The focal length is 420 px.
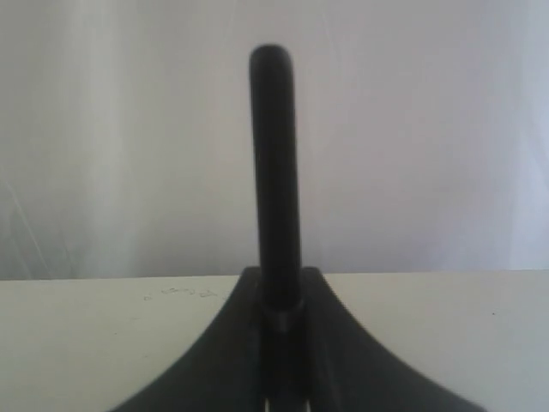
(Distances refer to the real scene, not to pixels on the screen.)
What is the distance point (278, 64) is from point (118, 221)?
0.615 metres

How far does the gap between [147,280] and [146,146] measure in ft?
0.591

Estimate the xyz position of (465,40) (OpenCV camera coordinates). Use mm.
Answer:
(212, -162, 472)

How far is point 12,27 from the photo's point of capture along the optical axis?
1.737 feet

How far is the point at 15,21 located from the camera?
526 millimetres

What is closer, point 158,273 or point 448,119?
point 448,119

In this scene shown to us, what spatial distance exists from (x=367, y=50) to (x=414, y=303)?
29.0 centimetres

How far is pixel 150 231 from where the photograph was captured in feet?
2.115

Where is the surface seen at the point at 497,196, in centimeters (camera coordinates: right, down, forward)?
(28.6, 1.2, 54.5)

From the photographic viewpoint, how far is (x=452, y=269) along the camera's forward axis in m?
0.600

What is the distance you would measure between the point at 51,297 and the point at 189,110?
11.82 inches

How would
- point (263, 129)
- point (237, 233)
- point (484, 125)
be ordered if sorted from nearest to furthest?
point (263, 129)
point (484, 125)
point (237, 233)

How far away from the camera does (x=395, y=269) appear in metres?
0.615

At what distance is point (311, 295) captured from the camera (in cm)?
9.9

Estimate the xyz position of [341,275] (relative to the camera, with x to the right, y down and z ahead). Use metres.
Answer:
(0.084, 0.109, 0.523)

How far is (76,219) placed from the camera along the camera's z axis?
65.4 centimetres

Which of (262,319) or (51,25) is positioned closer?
(262,319)

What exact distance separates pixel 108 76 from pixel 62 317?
0.301 m

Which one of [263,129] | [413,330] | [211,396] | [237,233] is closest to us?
[211,396]

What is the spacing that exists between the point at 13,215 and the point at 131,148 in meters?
0.246

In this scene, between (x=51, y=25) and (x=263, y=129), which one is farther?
(x=51, y=25)

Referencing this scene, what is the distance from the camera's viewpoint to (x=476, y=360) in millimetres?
393

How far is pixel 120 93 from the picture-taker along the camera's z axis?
1.807ft
